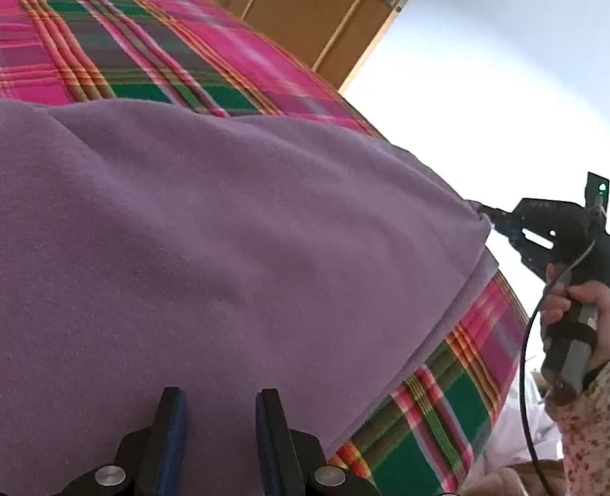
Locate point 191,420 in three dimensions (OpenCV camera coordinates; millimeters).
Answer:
(-34, 54, 112)

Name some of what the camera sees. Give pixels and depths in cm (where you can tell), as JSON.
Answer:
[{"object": "black cable", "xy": [536, 466]}, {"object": "soft purple fleece garment", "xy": [73, 266], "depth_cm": 11.4}]

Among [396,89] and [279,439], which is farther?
[396,89]

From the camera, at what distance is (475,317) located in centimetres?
28.3

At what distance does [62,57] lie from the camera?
0.227m

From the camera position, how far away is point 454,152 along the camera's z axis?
4.691ft

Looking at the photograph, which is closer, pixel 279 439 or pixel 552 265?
pixel 279 439

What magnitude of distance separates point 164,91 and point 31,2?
21.7 centimetres

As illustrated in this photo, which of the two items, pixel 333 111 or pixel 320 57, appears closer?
pixel 333 111

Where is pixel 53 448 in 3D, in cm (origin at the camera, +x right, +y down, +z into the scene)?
(-6.8, 5.5, 8.2)

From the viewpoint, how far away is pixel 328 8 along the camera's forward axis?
1.320m

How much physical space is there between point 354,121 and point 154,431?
383 millimetres

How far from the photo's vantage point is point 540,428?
644 mm

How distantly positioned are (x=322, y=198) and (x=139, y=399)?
15.2 cm

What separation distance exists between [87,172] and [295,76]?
0.334m

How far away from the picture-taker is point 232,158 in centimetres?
19.3

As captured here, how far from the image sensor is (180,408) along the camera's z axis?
0.099 m

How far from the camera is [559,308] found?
29.1 cm
